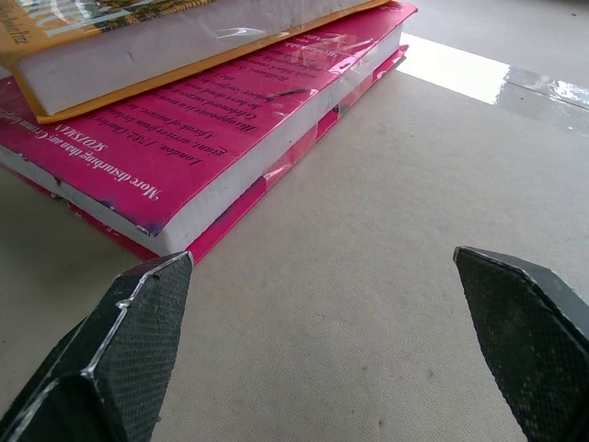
- How far does point (92, 94) lie from the point of view of this shot?
- Roughly 16.1 cm.
- Is distance camera to point (565, 371) smaller than 4 cm? Reply YES or NO.
- NO.
- What is the direct line distance between point (92, 94) and point (405, 284)?
- Roughly 15.7 cm.
- Compute the norm of the vector from point (42, 115) to point (310, 19).
- Roughly 15.4 cm.
- Of point (206, 54) and point (42, 115), which one is farther from the camera?
- Point (206, 54).
